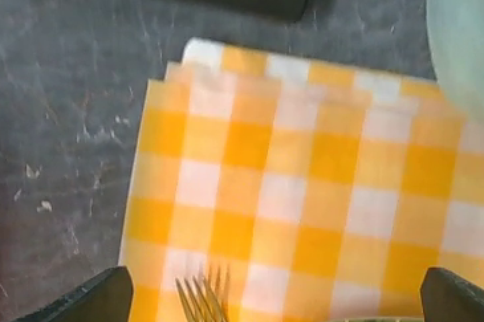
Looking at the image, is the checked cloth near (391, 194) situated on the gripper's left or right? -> right
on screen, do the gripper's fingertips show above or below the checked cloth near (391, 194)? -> below
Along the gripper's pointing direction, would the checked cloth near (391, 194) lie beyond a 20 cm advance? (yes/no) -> no
